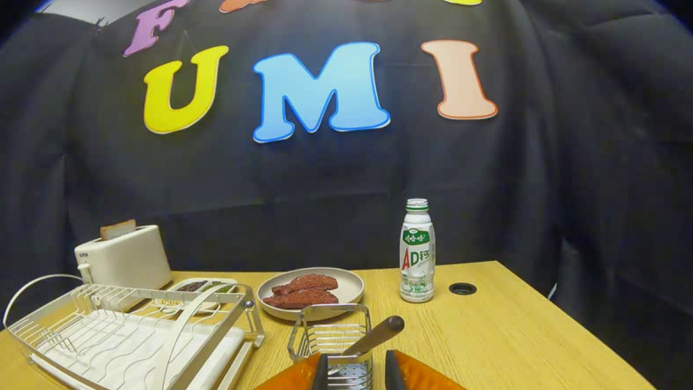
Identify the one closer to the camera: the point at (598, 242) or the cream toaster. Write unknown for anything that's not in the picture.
The cream toaster
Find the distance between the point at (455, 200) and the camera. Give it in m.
0.691 m
